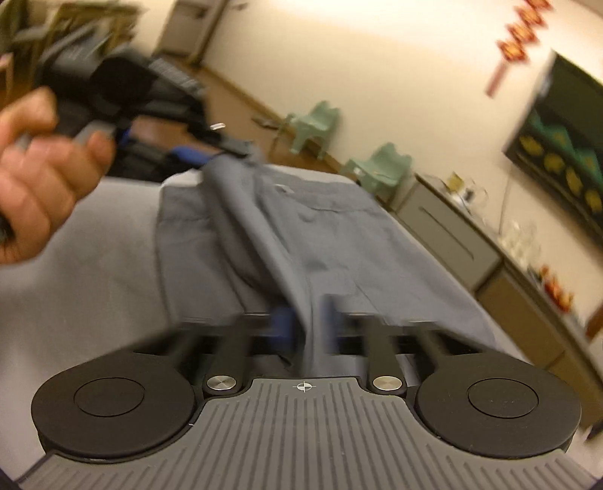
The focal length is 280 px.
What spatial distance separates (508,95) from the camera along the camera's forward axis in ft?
4.17

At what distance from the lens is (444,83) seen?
1.58 m

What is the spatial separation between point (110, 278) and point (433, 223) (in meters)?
1.50

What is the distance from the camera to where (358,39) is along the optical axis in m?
2.01

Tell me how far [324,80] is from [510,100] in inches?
65.80

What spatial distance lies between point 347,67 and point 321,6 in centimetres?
102.1

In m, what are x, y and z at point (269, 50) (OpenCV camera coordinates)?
(-0.472, -2.348, 2.832)

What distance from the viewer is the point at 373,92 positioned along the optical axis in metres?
1.99

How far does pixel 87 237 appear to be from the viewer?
0.19 metres

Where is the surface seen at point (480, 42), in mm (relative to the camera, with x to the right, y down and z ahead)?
(1224, -1418, 1310)

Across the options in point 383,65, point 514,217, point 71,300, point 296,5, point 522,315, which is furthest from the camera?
point 296,5

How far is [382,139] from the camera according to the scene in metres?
1.99

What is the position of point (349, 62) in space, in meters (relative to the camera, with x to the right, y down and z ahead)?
(0.375, -1.599, 2.104)

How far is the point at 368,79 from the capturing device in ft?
6.56

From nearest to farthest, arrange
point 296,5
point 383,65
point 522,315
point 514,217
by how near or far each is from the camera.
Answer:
point 522,315
point 514,217
point 383,65
point 296,5

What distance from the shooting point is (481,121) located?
144.1 cm

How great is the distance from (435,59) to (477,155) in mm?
811

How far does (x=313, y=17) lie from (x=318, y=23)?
13.7 cm

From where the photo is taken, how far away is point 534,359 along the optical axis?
0.95 meters

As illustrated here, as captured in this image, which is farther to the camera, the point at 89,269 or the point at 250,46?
the point at 250,46

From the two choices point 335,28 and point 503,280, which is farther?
point 335,28

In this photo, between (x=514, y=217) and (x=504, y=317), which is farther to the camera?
(x=514, y=217)

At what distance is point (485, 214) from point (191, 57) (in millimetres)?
4501
